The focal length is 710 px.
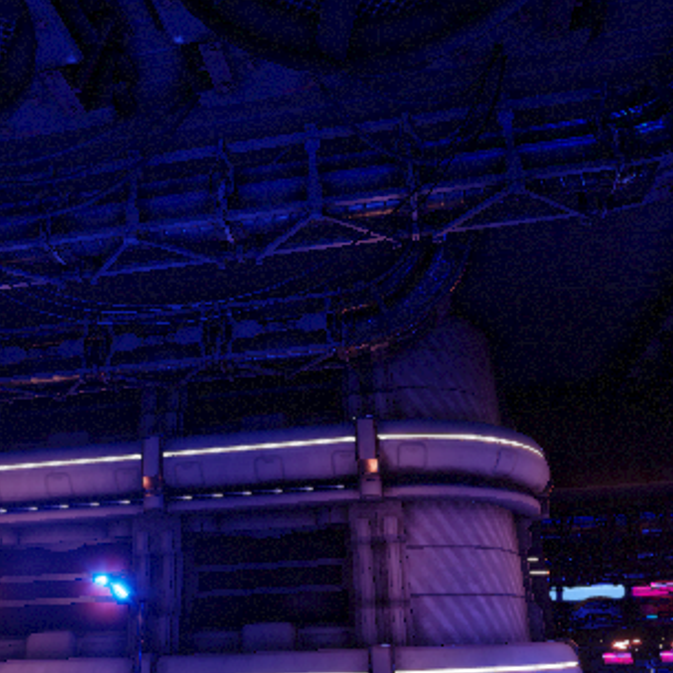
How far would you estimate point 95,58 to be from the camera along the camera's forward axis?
9231mm

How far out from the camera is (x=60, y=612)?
1562cm

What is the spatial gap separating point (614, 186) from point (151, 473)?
1088cm

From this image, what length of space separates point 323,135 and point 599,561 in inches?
866

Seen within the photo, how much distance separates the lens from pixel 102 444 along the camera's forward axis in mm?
16006

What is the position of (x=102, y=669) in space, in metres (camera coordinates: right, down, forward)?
(-4.84, 6.89, 13.85)

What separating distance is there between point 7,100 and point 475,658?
1246 cm

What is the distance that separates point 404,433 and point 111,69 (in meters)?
9.06

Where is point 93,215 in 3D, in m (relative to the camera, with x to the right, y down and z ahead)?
(-3.40, -1.66, 9.81)

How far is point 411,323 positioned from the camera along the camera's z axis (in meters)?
13.4

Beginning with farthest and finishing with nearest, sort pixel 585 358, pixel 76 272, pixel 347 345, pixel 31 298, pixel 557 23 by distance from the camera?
pixel 585 358
pixel 31 298
pixel 347 345
pixel 76 272
pixel 557 23

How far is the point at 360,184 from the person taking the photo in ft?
30.9

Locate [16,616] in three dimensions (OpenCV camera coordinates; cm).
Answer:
(-751, 658, 1571)

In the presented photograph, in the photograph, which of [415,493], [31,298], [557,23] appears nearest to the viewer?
[557,23]

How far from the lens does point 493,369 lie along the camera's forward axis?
19060 mm

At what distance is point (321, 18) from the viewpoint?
8.67 metres

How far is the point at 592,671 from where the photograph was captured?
212 feet

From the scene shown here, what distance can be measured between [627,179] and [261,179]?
4811 millimetres

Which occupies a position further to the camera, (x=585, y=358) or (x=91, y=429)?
(x=585, y=358)

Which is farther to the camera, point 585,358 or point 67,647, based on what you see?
point 585,358

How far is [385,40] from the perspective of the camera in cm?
929

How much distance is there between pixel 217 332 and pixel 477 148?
7.22 m

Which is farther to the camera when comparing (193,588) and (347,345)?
(193,588)
